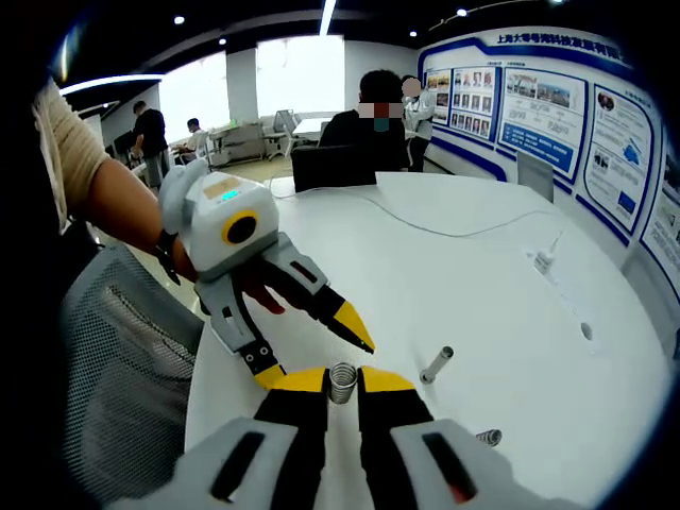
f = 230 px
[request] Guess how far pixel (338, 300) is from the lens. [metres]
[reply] 0.182 m.
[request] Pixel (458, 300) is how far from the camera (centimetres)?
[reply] 27.8 cm.
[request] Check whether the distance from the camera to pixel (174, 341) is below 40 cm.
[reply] Yes.
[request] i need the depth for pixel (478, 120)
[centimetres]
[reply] 213.5 cm.
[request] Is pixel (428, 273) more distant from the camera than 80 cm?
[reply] No.
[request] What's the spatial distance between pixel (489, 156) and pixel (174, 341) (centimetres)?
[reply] 319.1 cm.
